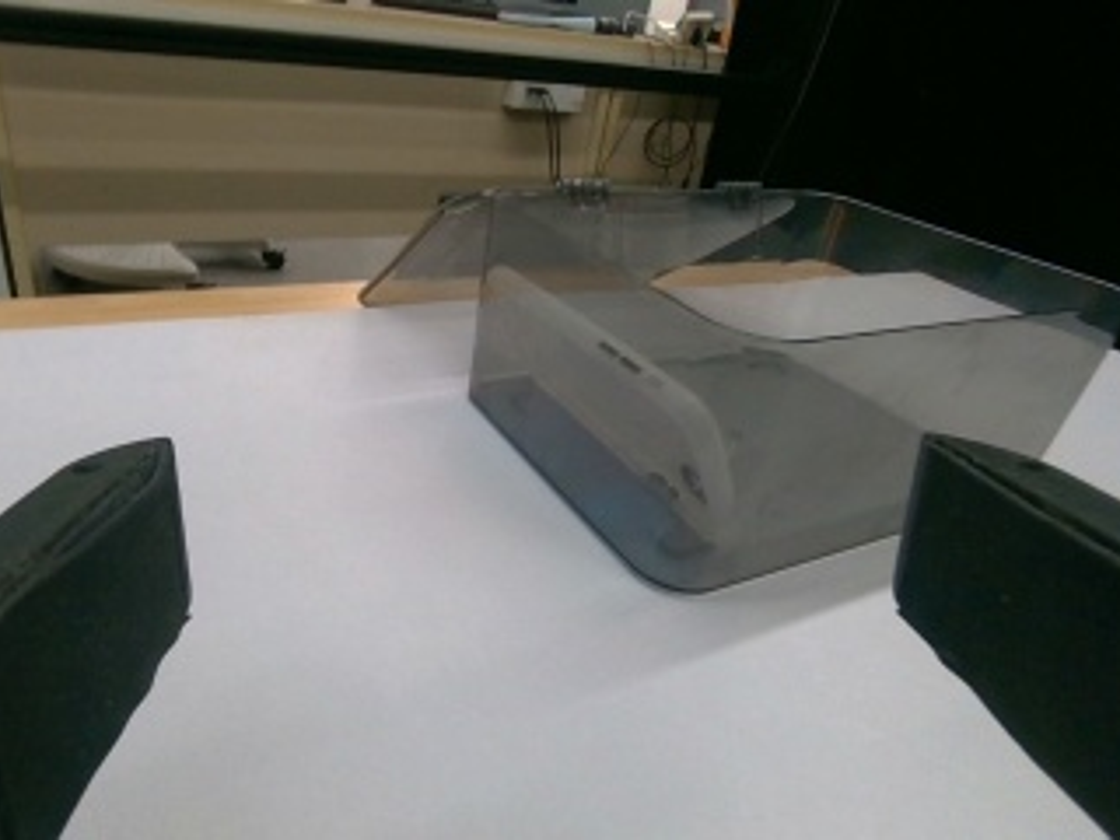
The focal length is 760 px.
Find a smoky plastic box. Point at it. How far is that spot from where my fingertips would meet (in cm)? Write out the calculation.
Where the fingertips would meet: at (524, 470), depth ≈ 11.4 cm
Smoky plastic box: at (785, 404), depth ≈ 23.1 cm
Ahead = object depth − fingertip depth = 23.1 − 11.4 = 11.7 cm
Right of the fingertips ≈ 9.0 cm
Down from the fingertips ≈ -1.2 cm
Straight-line distance = √(ahead² + right² + down²) = √(11.7² + 9.0² + (-1.2)²) = 14.8 cm
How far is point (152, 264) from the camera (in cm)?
186.3
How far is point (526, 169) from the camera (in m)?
1.624
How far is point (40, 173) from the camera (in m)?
1.250
